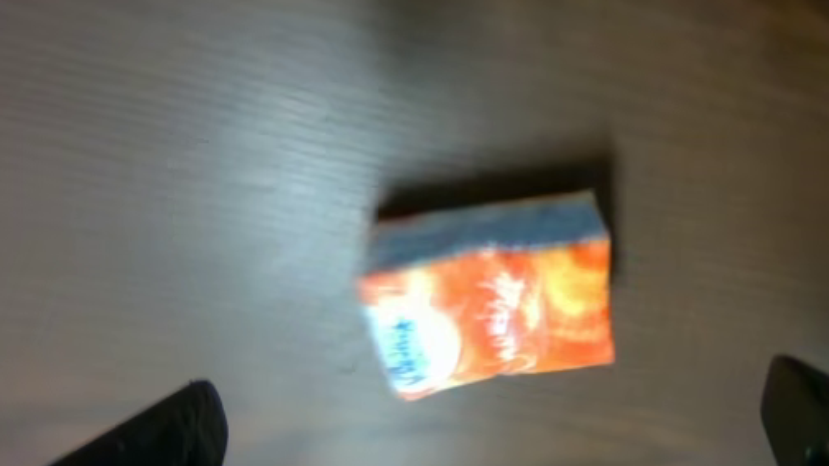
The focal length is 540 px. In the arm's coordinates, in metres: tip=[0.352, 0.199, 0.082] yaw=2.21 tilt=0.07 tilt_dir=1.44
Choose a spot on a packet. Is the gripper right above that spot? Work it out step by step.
Packet: at (486, 277)
Going straight down, the gripper lands at: (467, 230)
Gap right in the picture ≈ 0.005 m
Gap up in the picture ≈ -0.011 m
Picture right, in the arm's axes = (cos(yaw), sin(yaw)) = (cos(2.21), sin(2.21)) = (-0.597, 0.803)
Picture up, in the arm's axes = (-sin(yaw), cos(yaw)) = (-0.803, -0.597)
Move = gap right * picture right + gap up * picture up = 0.005 * (-0.597, 0.803) + (-0.011) * (-0.803, -0.597) = (0.006, 0.011) m
Goal = tip + move = (0.352, 0.199) + (0.006, 0.011) = (0.358, 0.210) m
Length of the move = sqrt(0.006^2 + 0.011^2) = 0.013 m
Lined up (within 0.02 m)? 0.013 < 0.02, so yes
